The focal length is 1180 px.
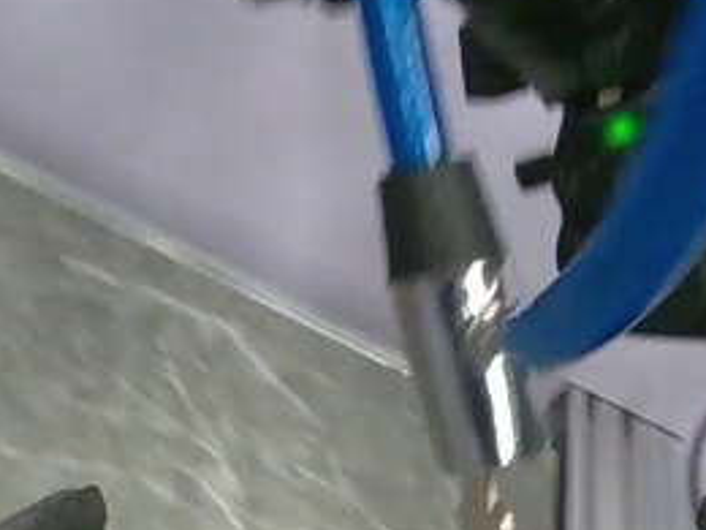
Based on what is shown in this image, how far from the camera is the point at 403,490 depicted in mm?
631

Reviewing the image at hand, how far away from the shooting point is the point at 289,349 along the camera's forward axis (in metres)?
0.667

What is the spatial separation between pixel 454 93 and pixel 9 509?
1.026 ft

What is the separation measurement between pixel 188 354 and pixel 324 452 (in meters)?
0.088

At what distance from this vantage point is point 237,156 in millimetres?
692

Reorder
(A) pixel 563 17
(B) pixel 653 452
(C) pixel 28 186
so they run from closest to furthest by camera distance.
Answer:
(A) pixel 563 17, (C) pixel 28 186, (B) pixel 653 452

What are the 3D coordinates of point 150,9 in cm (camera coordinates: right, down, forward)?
(-10.5, -13.4, 64.7)

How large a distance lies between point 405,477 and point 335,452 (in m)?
0.044

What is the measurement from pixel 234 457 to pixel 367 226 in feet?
0.593

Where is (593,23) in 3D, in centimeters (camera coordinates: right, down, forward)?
(6.2, -6.1, 30.3)

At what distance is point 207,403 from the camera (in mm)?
608

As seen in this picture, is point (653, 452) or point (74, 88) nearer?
point (74, 88)

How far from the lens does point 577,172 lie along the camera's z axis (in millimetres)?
325

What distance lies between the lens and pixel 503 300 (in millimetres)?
215

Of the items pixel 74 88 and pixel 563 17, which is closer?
pixel 563 17

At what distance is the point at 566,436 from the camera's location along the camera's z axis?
731 mm

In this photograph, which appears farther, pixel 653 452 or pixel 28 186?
pixel 653 452

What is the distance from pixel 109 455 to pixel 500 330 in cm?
37.9

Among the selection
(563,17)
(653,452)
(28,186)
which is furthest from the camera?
(653,452)

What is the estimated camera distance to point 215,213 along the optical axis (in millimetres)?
717

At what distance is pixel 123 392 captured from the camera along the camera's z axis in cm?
58.6

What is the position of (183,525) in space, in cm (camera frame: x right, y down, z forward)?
(-7.8, 12.2, 54.6)

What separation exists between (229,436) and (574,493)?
0.225 meters
